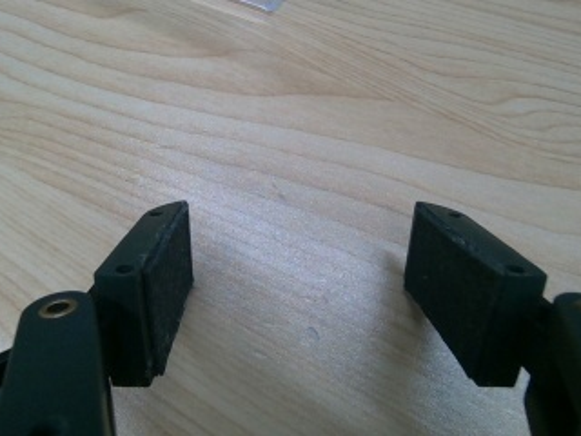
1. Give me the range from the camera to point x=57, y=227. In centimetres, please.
~11 centimetres
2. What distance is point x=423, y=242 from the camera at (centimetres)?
~9 centimetres
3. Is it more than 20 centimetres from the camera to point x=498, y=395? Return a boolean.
False
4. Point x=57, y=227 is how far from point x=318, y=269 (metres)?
~0.08 metres
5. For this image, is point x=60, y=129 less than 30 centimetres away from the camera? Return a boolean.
True
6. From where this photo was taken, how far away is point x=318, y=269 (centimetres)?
~11 centimetres
